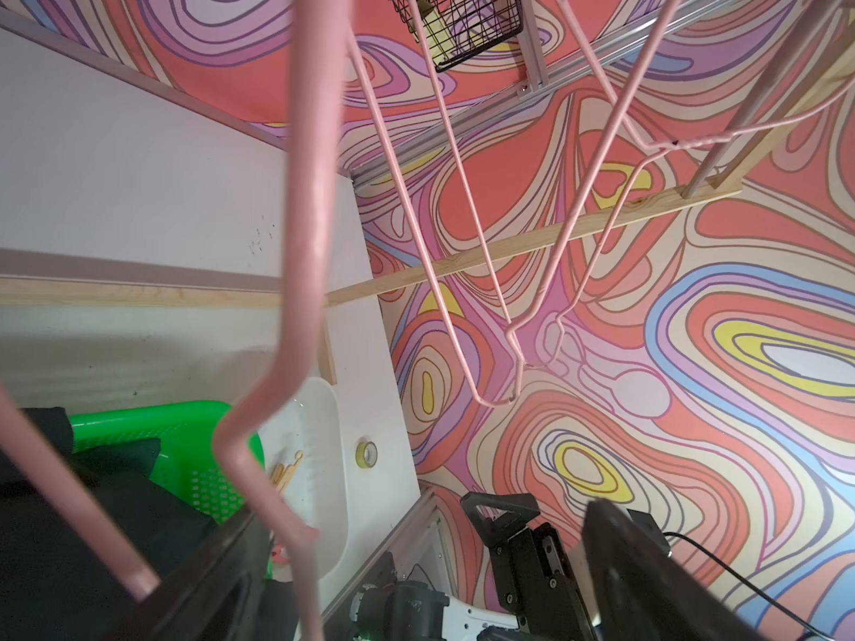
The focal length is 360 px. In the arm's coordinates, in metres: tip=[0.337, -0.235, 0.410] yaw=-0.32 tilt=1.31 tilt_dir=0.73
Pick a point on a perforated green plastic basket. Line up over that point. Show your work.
Perforated green plastic basket: pixel (187, 473)
Spot straight below the gripper: (18, 529)
Error right in the image ≈ 0.151 m
Error up in the image ≈ 0.054 m
Image right, in the arm's axes = (cos(yaw), sin(yaw)) = (cos(-0.32), sin(-0.32)) = (0.949, -0.315)
Image up, in the arm's axes = (-sin(yaw), cos(yaw)) = (0.315, 0.949)
Move = error right × image right + error up × image up = 0.151 × (0.949, -0.315) + 0.054 × (0.315, 0.949) = (0.160, 0.004) m
New position = tip + move = (0.337, -0.235) + (0.160, 0.004) = (0.497, -0.231) m
Length of the move = √(0.160² + 0.004²) = 0.160 m
Lined up before the move (within 0.02 m)? 0.160 ≥ 0.02, so no
